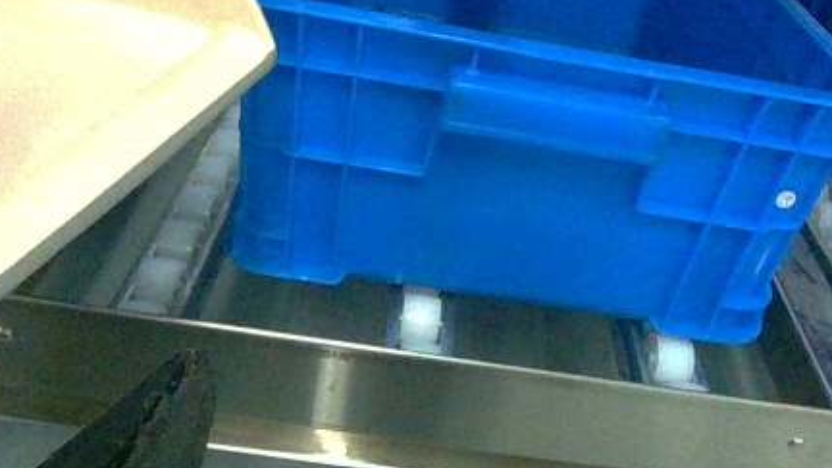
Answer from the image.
The large blue crate seen at (542, 89), left of the hand or right of it?
Options: left | right
right
what's the forward distance to the large blue crate seen at (542, 89) from the fingertips along the tool axis
Options: 19.6 in | 9.9 in | 76.5 in | 38.7 in
9.9 in
